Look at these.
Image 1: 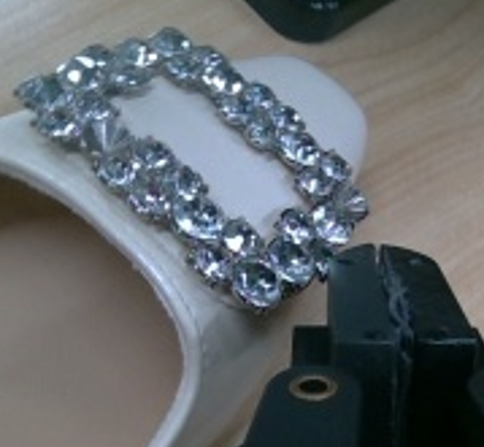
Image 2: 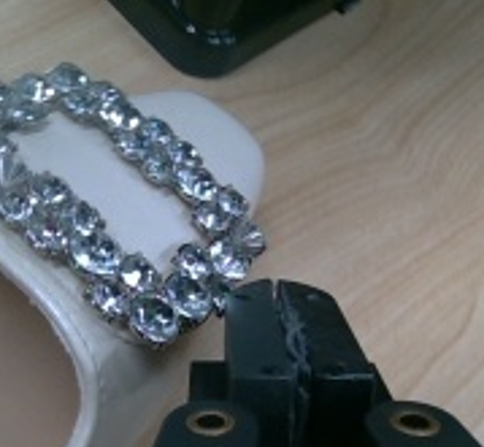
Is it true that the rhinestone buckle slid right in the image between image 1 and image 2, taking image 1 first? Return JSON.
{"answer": "no"}
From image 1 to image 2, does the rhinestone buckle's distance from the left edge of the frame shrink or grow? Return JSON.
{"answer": "shrink"}
